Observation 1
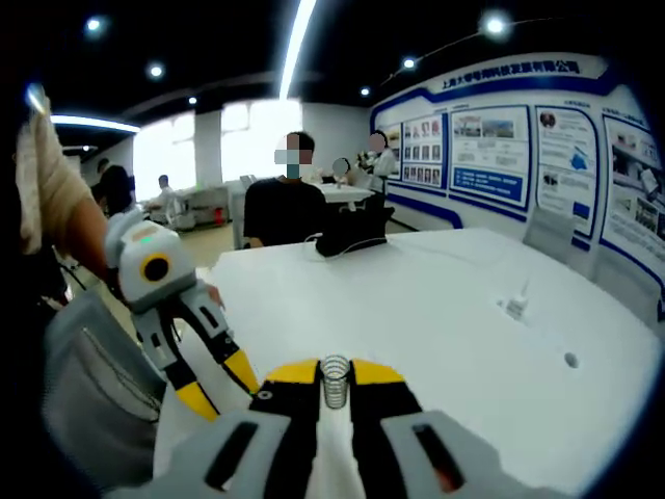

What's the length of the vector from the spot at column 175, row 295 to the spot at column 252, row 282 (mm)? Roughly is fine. Straight-line distance, the spot at column 175, row 295 to the spot at column 252, row 282: 296 millimeters.
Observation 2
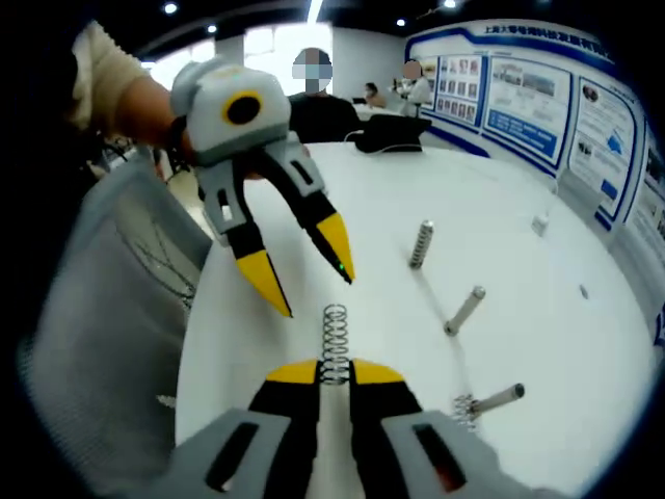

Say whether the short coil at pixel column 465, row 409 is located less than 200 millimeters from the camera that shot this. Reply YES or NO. YES
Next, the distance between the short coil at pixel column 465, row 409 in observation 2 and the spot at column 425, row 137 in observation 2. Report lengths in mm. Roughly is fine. The actual distance between the short coil at pixel column 465, row 409 in observation 2 and the spot at column 425, row 137 in observation 2 is close to 4176 millimeters.
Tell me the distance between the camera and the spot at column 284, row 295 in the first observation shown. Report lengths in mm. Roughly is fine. Looking through the camera, the spot at column 284, row 295 in the first observation shown is about 412 millimeters away.
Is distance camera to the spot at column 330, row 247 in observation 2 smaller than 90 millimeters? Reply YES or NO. NO
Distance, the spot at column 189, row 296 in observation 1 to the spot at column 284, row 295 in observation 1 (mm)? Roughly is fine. The real-world distance between the spot at column 189, row 296 in observation 1 and the spot at column 284, row 295 in observation 1 is approximately 247 millimeters.
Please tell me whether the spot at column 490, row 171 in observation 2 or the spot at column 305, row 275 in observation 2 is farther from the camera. Of the spot at column 490, row 171 in observation 2 and the spot at column 305, row 275 in observation 2, the camera is farther from the spot at column 490, row 171 in observation 2.
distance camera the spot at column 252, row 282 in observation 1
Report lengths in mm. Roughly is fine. Relative to the camera, the spot at column 252, row 282 in observation 1 sits at a depth of 458 millimeters.
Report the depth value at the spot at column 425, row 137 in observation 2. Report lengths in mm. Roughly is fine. From the look of it, the spot at column 425, row 137 in observation 2 is 3276 millimeters from the camera.
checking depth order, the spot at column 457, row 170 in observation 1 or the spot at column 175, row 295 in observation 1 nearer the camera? Between the spot at column 457, row 170 in observation 1 and the spot at column 175, row 295 in observation 1, the one more in the foreground is the spot at column 175, row 295 in observation 1.
